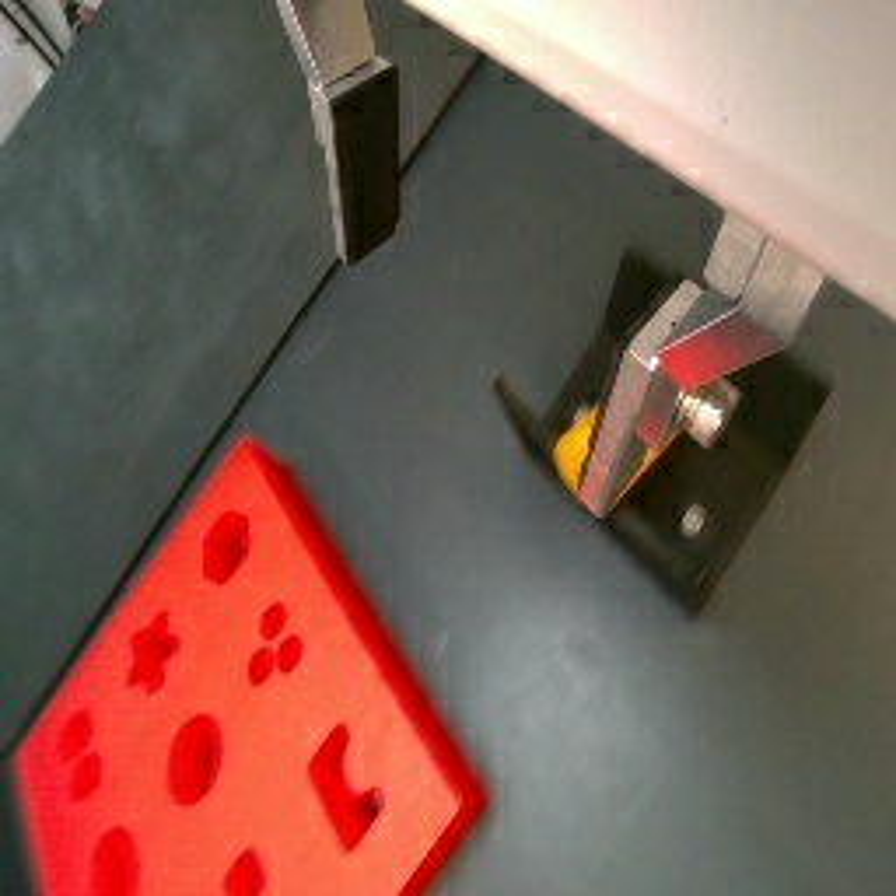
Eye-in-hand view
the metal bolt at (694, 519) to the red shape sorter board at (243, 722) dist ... 26.4 cm
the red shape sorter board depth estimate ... 31.3 cm
